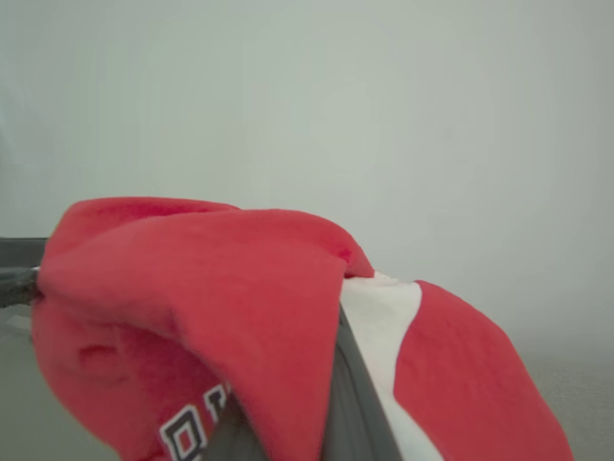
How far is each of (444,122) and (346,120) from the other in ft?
0.536

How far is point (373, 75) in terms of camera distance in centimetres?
54.1

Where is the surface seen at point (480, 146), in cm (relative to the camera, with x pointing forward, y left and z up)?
(52.4, -28.6, 13.9)

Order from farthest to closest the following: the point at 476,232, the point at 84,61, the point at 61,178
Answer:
the point at 61,178
the point at 84,61
the point at 476,232

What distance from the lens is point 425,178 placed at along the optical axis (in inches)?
22.16

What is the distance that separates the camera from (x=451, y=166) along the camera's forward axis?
0.545m

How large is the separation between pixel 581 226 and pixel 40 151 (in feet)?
3.912

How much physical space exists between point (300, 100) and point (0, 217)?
38.93 inches

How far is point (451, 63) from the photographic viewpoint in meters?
0.504

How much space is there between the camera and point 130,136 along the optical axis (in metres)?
0.710

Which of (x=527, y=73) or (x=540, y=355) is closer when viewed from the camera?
(x=527, y=73)

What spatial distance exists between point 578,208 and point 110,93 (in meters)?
0.932

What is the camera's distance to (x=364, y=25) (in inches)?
20.66

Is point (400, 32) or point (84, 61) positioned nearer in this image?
point (400, 32)

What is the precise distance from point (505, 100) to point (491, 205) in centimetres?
16.8

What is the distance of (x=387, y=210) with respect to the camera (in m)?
0.598

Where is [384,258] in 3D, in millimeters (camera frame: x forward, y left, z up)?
(627, -154, -56)

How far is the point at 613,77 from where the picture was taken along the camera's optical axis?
0.446m

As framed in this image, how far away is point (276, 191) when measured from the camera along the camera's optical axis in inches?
25.57

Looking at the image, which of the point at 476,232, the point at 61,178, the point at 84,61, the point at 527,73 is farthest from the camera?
the point at 61,178

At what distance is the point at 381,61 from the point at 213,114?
329 millimetres

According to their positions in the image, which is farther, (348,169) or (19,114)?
(19,114)

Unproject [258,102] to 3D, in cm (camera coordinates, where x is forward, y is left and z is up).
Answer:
(60.9, 9.2, 24.0)
